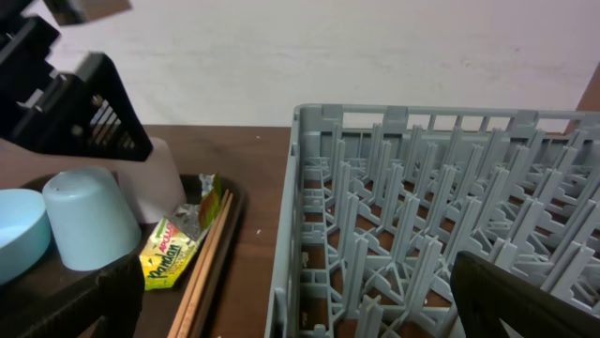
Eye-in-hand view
Tell me whether the blue cup at 97,231 sits left of the fingers. (Y/N)
Y

how far in front of the tool tip is the blue cup at 97,231, along the approach
A rough figure will do.
Roughly 162 mm.

